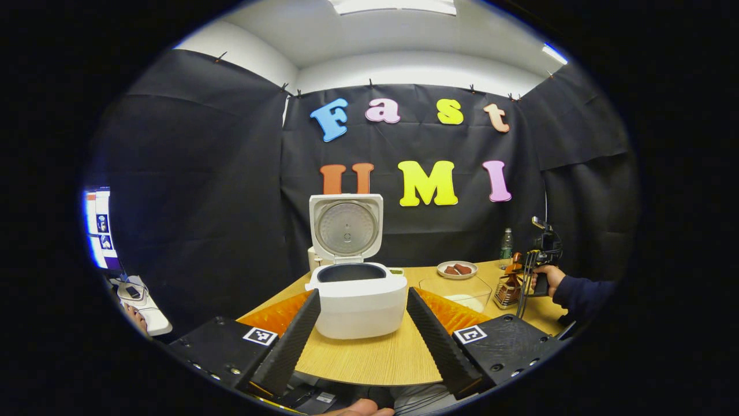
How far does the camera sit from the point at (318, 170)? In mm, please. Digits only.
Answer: 1053
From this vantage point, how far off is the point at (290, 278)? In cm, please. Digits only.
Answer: 102.6
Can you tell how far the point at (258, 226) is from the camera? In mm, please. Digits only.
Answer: 863
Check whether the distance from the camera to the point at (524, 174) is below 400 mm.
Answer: No
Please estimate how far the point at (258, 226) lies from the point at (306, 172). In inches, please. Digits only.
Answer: 18.0
